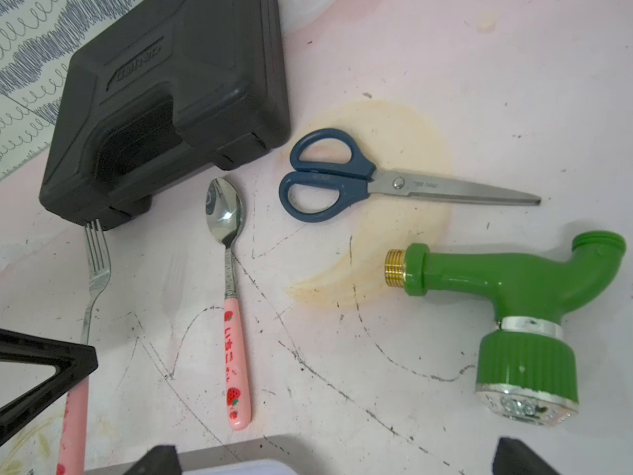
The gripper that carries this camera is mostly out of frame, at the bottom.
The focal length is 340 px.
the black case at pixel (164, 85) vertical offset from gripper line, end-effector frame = up 0.085 meters
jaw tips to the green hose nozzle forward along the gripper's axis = 0.069 meters
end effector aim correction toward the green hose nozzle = right 0.084 meters; up 0.005 meters
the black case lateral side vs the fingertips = left
